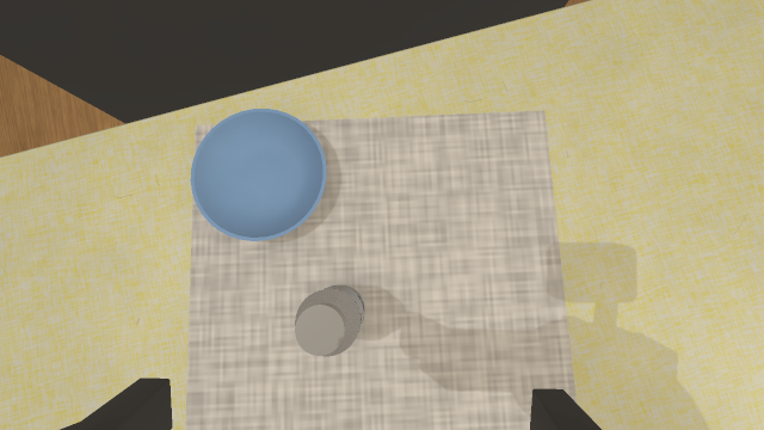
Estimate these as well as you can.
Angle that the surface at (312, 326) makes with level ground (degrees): 0
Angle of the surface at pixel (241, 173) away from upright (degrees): 90
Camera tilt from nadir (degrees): 8
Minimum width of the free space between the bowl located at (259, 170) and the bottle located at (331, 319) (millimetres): 55
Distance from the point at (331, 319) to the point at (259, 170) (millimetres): 173
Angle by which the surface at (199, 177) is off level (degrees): 53
